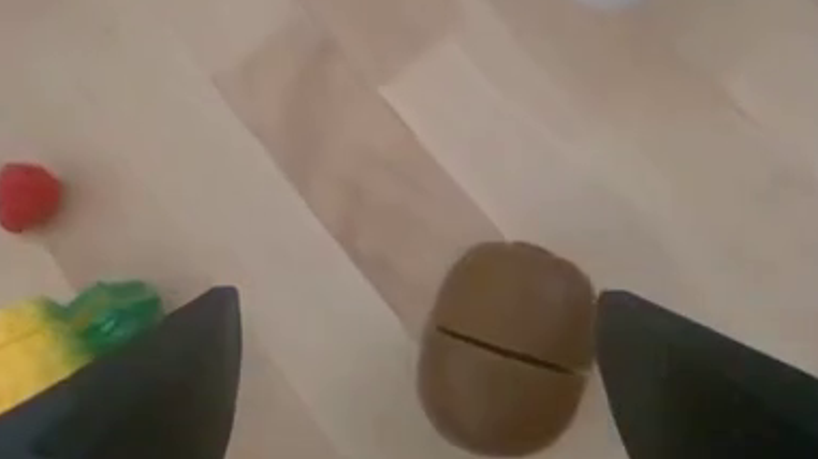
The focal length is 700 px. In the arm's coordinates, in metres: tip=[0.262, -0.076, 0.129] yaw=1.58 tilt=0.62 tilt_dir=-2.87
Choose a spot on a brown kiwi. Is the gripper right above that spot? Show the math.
Brown kiwi: pixel (507, 346)
Going straight down, the gripper lands at: (464, 354)
Offset right in the image ≈ 0.012 m
Offset up in the image ≈ 0.002 m
Image right, in the arm's axes = (cos(yaw), sin(yaw)) = (cos(1.58), sin(1.58)) = (-0.009, 1.000)
Image up, in the arm's axes = (-sin(yaw), cos(yaw)) = (-1.000, -0.009)
Move = offset right × image right + offset up × image up = 0.012 × (-0.009, 1.000) + 0.002 × (-1.000, -0.009) = (-0.002, 0.012) m
New position = tip + move = (0.262, -0.076) + (-0.002, 0.012) = (0.260, -0.064) m
Distance to move = √((-0.002)² + 0.012²) = 0.012 m
Lined up (within 0.02 m)? 0.012 < 0.02, so yes
